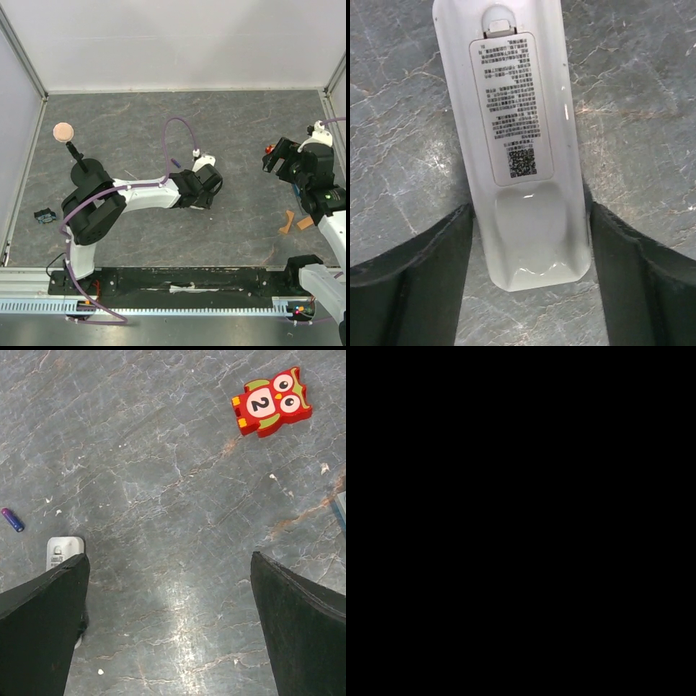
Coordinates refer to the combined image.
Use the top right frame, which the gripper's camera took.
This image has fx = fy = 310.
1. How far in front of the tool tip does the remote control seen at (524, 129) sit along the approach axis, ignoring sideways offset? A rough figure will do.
The remote control seen at (524, 129) is 1 centimeter ahead.
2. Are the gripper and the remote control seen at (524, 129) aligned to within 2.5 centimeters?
No
